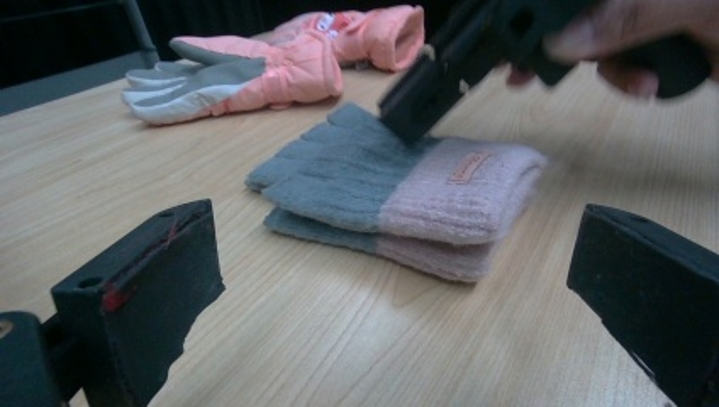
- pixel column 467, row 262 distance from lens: 15.7 cm
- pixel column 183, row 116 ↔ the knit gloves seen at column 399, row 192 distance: 24.0 cm
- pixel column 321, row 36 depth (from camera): 34.2 cm
